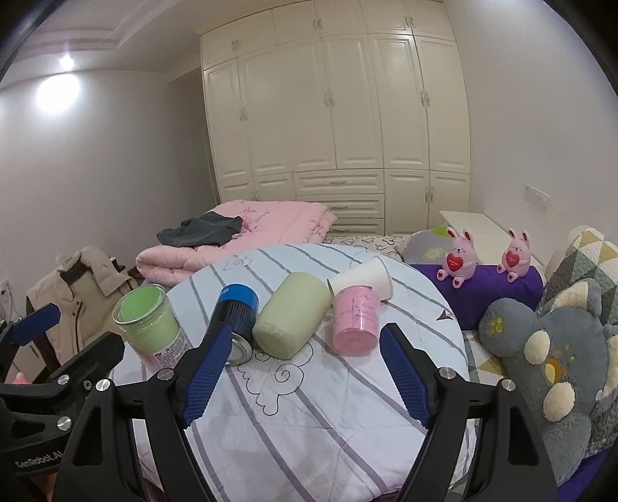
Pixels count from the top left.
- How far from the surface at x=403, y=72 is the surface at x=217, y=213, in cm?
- Approximately 182.5 cm
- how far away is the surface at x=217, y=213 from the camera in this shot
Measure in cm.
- Approximately 147.0 cm
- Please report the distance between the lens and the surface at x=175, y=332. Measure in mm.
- Approximately 216 mm
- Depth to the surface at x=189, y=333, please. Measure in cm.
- Approximately 34.2 cm
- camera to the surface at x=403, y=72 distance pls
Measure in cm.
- Approximately 132.2 cm
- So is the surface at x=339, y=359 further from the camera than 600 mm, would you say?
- Nope
